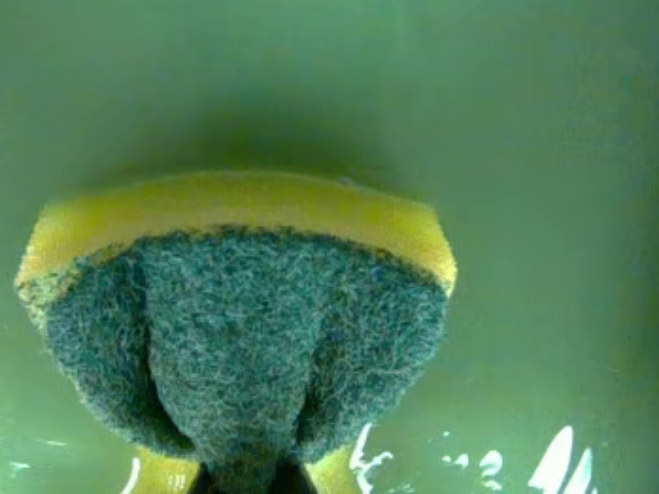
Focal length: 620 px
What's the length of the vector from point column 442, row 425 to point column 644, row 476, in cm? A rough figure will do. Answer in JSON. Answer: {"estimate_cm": 4}
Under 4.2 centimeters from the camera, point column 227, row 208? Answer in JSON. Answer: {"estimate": false}
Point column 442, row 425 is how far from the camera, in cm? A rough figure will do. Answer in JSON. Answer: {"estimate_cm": 11}
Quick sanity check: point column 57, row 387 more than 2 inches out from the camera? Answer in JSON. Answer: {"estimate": true}
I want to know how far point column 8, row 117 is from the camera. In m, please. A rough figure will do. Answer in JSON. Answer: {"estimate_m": 0.08}
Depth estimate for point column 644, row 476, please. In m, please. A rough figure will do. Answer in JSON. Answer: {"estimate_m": 0.11}
